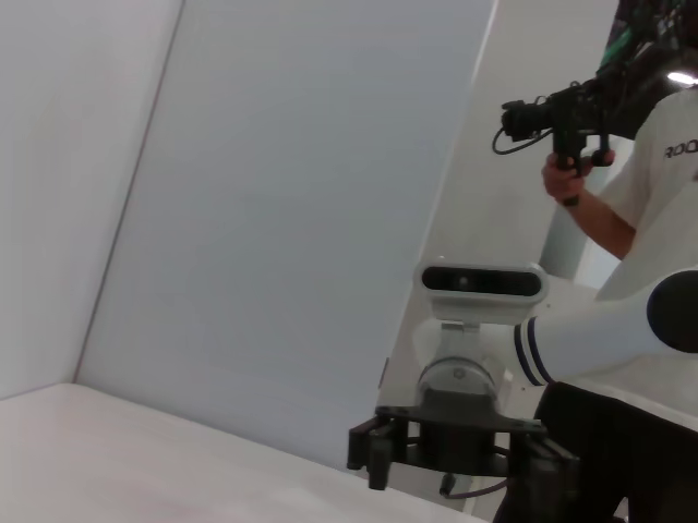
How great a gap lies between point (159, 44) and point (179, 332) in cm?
37.2

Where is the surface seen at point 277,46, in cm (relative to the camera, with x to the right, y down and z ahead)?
(-8.2, -27.9, 85.2)

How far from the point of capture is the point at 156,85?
0.868 metres

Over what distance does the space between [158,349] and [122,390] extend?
0.242 ft

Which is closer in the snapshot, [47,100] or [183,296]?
[47,100]

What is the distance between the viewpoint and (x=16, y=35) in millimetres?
590

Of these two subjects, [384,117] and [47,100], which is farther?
[384,117]

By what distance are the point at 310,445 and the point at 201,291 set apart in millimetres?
244

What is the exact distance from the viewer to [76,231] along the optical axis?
2.593 feet

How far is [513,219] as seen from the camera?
1.735 meters

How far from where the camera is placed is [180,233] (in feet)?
2.818

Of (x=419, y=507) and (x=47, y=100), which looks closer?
(x=47, y=100)

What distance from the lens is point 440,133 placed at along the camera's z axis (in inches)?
33.04

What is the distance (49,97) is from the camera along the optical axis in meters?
0.665

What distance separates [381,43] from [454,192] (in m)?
0.931

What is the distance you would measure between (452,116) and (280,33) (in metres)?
0.242

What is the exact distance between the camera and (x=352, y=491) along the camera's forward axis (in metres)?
0.802

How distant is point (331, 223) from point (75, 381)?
39.9 cm

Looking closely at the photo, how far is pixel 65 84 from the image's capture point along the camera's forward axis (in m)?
0.684

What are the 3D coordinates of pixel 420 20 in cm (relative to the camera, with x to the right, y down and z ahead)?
(9.9, -30.7, 83.9)

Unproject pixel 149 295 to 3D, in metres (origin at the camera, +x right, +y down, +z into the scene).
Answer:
(-0.248, 0.041, 0.863)
